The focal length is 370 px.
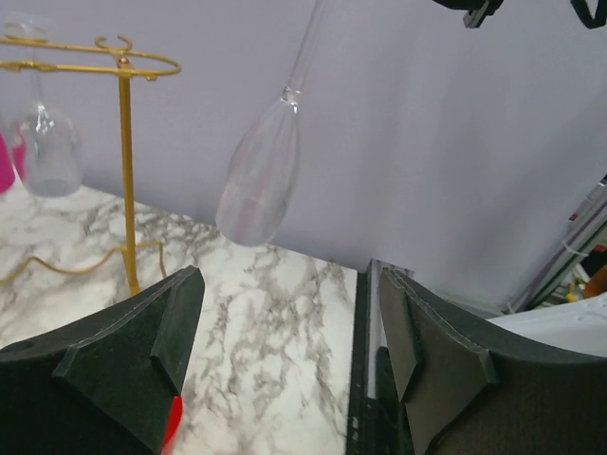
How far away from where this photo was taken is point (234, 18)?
20.71 inches

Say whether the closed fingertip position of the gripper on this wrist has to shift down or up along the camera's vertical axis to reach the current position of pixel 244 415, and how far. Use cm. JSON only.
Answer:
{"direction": "down", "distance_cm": 20.8}

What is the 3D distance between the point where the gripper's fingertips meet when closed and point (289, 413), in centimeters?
38.9

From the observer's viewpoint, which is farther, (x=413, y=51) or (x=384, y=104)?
(x=384, y=104)

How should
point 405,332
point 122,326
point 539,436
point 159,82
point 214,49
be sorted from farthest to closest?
point 159,82 → point 214,49 → point 405,332 → point 122,326 → point 539,436

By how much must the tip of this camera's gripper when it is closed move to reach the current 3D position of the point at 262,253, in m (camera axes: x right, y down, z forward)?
(-0.076, 0.021, 0.542)

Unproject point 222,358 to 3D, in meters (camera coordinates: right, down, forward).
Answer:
(-0.115, 0.173, 0.507)

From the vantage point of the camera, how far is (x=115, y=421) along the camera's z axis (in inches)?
3.21

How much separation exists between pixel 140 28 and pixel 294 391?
1.884ft

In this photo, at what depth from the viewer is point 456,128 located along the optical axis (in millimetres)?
567

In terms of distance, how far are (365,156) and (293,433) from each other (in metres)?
0.42

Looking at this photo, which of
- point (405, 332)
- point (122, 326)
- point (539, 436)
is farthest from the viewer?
point (405, 332)

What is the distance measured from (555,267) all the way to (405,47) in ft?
1.53

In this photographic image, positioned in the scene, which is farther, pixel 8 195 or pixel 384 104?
pixel 8 195

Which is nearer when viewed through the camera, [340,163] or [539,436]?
[539,436]

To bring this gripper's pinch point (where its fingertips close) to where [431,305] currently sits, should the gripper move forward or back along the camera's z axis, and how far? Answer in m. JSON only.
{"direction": "back", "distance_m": 0.047}

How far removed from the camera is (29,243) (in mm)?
568

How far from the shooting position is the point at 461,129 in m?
0.57

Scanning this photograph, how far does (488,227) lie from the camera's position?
0.66 meters

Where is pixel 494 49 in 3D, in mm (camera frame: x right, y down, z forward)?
(255, -248, 499)

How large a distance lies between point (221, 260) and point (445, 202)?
1.322 ft

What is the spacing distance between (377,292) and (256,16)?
493 millimetres

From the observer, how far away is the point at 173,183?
0.71 metres

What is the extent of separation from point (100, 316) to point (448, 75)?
0.56m

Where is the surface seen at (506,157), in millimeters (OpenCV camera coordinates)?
(315, -117, 581)

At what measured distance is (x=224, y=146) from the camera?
64.8 cm

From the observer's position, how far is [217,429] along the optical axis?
1.426 ft
